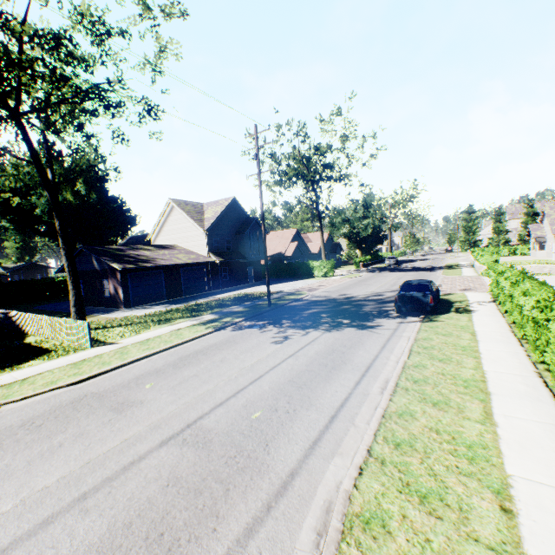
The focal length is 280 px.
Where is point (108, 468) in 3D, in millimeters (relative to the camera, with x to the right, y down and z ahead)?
(-3051, 3459, 5020)

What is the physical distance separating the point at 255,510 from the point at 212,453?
153cm

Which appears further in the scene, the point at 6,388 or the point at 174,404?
the point at 6,388

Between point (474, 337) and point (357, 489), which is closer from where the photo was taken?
point (357, 489)

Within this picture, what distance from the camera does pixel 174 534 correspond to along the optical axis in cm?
371

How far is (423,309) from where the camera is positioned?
43.9 feet

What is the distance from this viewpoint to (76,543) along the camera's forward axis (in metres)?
3.69

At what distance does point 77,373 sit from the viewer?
9.52 meters

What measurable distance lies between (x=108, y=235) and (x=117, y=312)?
154 feet

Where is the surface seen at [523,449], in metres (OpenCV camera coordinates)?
(4.09, 2.86, 4.62)

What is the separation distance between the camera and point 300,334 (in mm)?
12422

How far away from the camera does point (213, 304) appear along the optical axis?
21875 mm

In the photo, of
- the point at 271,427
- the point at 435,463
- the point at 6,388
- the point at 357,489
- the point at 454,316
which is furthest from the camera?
the point at 454,316

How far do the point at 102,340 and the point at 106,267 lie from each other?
13.0 metres

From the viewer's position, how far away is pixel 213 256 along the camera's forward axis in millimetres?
31625

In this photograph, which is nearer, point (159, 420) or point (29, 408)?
point (159, 420)

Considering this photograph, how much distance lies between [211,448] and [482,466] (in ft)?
15.2

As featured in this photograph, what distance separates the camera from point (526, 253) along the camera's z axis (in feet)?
164

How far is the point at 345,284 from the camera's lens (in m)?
29.0

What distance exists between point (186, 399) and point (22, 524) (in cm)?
358

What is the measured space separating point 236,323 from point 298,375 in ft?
25.3

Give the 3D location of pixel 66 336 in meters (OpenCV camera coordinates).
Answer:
(-10.45, 2.90, 13.73)

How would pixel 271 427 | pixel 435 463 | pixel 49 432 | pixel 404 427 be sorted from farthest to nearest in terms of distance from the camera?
pixel 49 432
pixel 271 427
pixel 404 427
pixel 435 463
